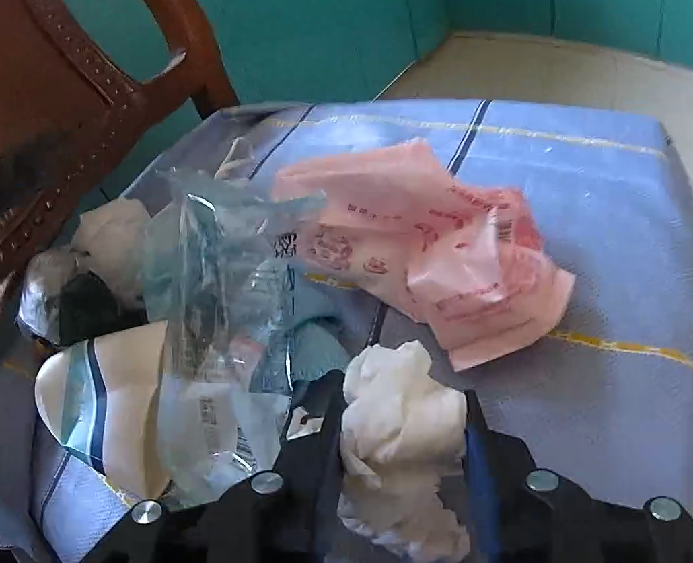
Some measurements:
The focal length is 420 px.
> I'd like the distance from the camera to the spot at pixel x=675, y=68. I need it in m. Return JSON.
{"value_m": 1.051}
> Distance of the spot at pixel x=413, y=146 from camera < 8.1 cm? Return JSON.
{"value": false}
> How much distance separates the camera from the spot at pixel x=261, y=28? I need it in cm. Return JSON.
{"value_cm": 73.4}
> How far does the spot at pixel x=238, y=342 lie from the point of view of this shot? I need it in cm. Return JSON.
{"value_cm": 16.7}
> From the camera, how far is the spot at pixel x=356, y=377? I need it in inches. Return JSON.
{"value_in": 4.6}
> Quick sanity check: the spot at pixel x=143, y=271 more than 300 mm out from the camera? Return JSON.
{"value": false}
